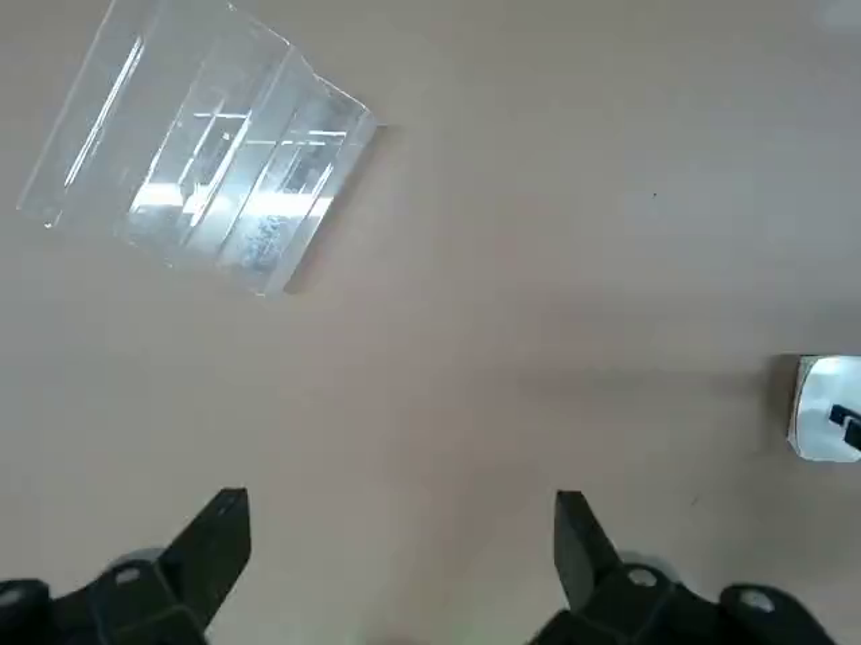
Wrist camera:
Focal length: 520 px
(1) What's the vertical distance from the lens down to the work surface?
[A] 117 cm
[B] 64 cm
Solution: [B] 64 cm
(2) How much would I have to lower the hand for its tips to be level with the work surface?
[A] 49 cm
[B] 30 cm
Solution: [A] 49 cm
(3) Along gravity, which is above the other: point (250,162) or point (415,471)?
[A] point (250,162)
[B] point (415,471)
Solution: [A] point (250,162)
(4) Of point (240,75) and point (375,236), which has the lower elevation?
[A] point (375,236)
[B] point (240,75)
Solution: [A] point (375,236)
